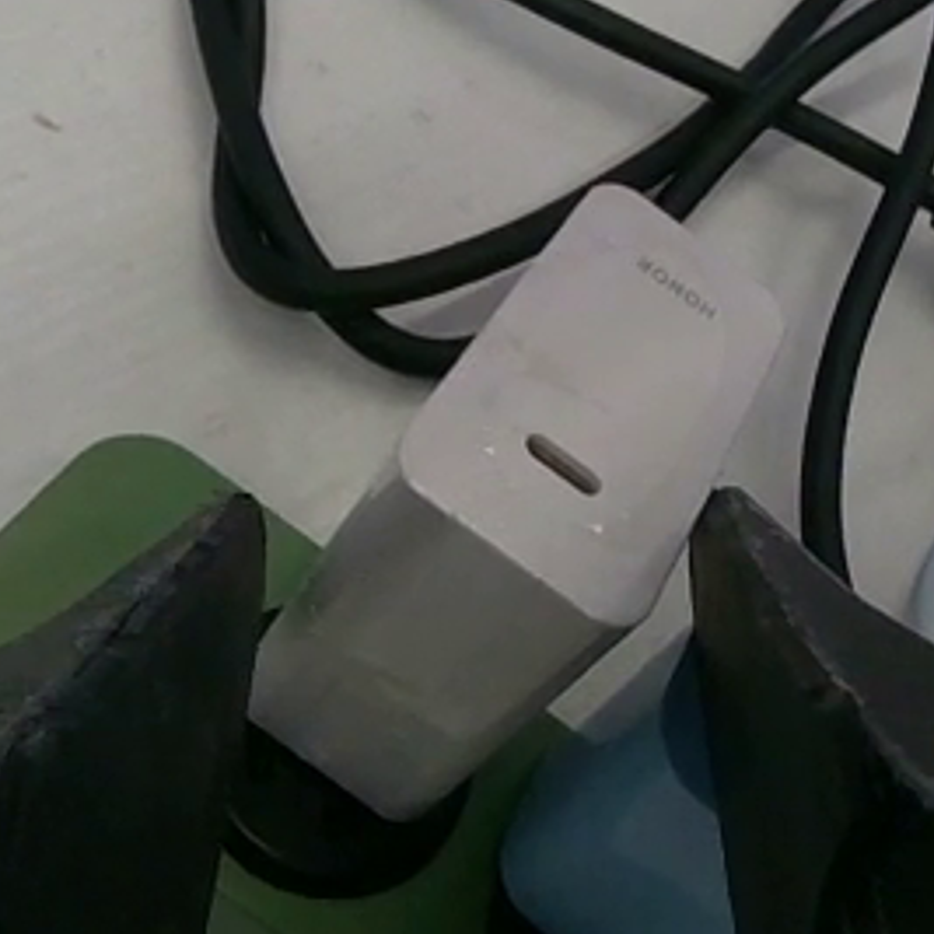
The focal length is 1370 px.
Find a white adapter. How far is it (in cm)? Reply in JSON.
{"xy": [519, 536], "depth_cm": 12.4}
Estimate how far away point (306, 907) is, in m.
0.159
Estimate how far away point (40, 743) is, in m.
0.082
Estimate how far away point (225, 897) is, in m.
0.156
